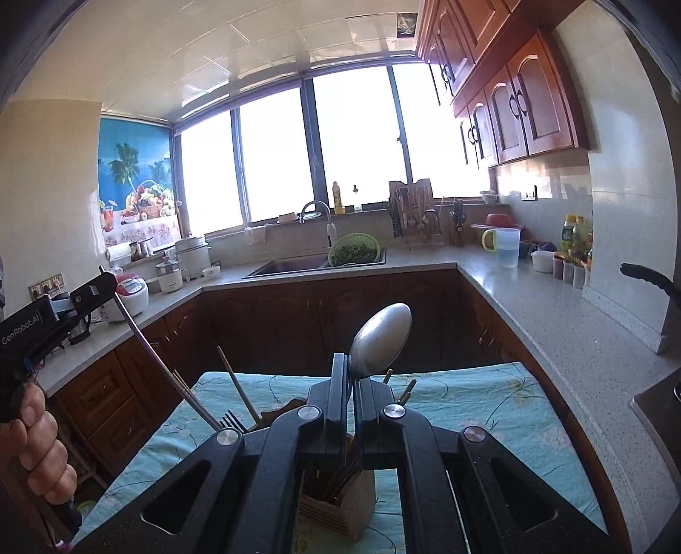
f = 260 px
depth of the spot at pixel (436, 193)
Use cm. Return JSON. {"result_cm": 189.1}
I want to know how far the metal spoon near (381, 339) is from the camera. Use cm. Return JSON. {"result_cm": 9.9}
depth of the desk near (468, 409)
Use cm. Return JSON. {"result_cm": 37.3}
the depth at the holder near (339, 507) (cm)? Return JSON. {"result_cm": 16.1}
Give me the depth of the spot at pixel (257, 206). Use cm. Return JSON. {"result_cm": 209.0}
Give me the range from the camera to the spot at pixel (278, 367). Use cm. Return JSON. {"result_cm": 153.7}
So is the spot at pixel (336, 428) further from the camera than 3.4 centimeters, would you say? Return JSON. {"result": true}
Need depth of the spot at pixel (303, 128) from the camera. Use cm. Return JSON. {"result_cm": 182.8}
